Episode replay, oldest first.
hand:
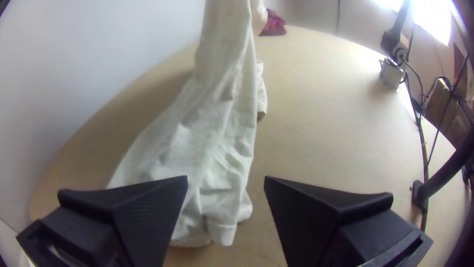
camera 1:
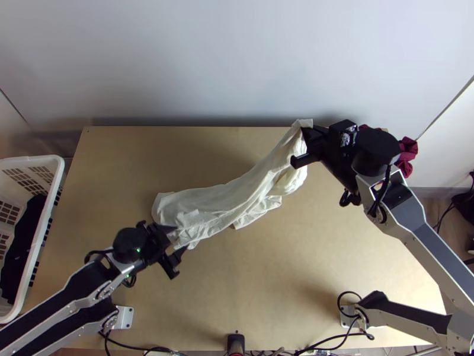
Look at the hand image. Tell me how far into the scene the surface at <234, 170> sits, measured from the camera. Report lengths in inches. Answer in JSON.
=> {"answer_in": 7.5}
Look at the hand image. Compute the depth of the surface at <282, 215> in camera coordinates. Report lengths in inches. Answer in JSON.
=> {"answer_in": 3.1}
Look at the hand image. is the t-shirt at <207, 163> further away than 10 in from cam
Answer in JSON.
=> {"answer": false}
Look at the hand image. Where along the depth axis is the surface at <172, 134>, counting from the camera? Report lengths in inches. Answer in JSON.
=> {"answer_in": 7.4}
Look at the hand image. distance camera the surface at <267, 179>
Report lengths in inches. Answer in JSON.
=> {"answer_in": 3.9}
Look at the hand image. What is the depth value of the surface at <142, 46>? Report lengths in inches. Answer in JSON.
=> {"answer_in": 20.8}
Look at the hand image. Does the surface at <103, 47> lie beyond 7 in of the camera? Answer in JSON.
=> {"answer": true}
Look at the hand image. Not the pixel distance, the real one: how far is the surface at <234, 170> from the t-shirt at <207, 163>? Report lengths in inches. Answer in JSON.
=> {"answer_in": 1.3}
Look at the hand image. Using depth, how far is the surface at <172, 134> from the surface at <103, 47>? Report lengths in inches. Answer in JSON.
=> {"answer_in": 20.1}
